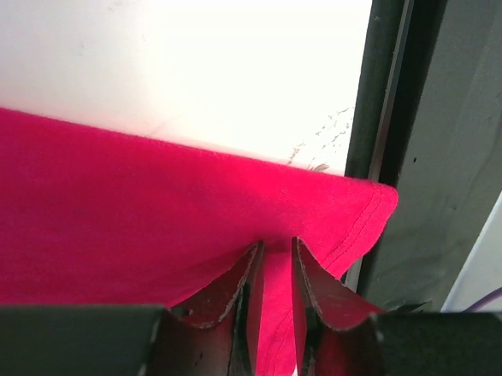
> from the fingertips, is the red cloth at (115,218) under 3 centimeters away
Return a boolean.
false
